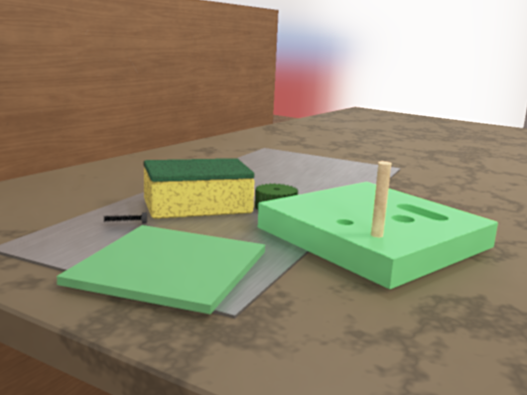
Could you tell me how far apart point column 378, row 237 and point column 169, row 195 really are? 18.8 cm
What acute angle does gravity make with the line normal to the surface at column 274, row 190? 1 deg
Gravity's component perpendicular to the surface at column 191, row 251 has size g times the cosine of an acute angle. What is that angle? 0 deg
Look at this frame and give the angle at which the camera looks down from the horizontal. 17 deg
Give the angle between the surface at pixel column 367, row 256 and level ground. 90 deg
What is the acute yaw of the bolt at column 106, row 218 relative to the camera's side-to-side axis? 12 deg
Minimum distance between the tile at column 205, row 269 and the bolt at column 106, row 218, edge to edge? 1.8 cm
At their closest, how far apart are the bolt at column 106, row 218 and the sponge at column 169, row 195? 0.6 cm
